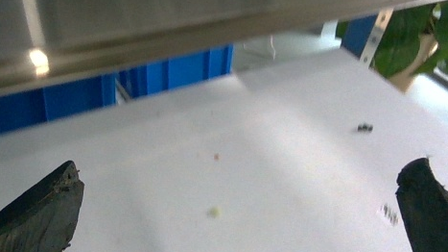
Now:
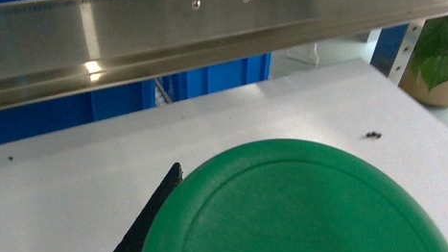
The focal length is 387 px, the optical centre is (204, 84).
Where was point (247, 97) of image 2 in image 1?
[227, 90]
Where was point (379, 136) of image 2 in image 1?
[370, 129]
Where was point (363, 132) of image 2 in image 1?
[353, 125]
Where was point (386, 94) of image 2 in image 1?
[371, 85]
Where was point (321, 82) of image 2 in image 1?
[304, 72]
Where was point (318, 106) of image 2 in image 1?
[305, 98]
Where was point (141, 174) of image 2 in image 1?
[114, 183]
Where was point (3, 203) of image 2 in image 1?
out of view
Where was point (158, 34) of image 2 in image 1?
[134, 15]
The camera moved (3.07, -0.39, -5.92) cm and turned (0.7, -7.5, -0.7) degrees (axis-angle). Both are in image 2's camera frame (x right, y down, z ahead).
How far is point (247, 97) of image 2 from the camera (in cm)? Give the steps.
Same point in image 1: (227, 90)
Lens distortion: small
With the camera's turn undone = (227, 90) rotated by (-0.7, 7.5, 0.7) degrees = (278, 95)
Shift in x = 278 - 247 = 31 px
Pixels from centre = 278 - 204 = 74 px
Depth = (focal length × move right - pixels from centre × move ahead) / shift = (387 × 3.07 - 74 × (-5.92)) / 31 = (1188.09 - (-438.08)) / 31 = 1626.17 / 31 = 52.5 cm
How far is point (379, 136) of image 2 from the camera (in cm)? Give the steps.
Same point in image 1: (370, 129)
Lens distortion: small
With the camera's turn undone = (370, 129) rotated by (-0.7, 7.5, 0.7) degrees = (434, 140)
Shift in x = 434 - 379 = 55 px
Pixels from centre = 434 - 204 = 230 px
Depth = (focal length × move right - pixels from centre × move ahead) / shift = (387 × 3.07 - 230 × (-5.92)) / 55 = (1188.09 - (-1361.6)) / 55 = 2549.69 / 55 = 46.4 cm
